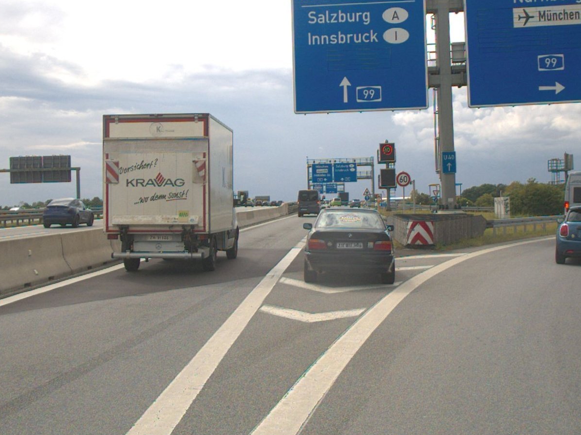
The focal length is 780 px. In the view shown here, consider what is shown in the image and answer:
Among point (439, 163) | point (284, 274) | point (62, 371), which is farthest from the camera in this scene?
point (439, 163)

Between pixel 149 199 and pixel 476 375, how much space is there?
922cm

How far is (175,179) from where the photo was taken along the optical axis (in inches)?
586

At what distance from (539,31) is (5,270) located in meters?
26.9

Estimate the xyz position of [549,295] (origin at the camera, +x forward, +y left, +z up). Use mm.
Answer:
(12971, -4193, -1203)

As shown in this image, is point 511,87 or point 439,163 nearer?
point 511,87

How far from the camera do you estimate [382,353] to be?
7894 mm

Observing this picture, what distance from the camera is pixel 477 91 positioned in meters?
33.7

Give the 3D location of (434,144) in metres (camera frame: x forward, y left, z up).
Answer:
(35.41, -6.45, 3.11)

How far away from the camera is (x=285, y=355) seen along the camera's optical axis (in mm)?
7809

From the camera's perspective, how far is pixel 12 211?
5271 centimetres

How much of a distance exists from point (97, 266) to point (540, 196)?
69.3 m

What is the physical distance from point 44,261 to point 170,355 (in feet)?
26.0

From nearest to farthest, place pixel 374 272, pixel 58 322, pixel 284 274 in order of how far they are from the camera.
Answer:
1. pixel 58 322
2. pixel 374 272
3. pixel 284 274

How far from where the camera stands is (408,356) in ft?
25.7

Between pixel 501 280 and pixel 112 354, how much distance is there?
9448 mm

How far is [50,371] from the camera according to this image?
701 centimetres

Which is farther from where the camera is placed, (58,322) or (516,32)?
(516,32)

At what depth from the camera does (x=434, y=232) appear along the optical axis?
80.0 feet

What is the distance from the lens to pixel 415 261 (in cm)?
1959

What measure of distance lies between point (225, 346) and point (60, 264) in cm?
835

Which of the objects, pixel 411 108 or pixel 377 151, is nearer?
pixel 411 108

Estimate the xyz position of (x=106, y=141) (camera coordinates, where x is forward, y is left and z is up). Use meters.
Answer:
(14.81, 3.51, 1.39)
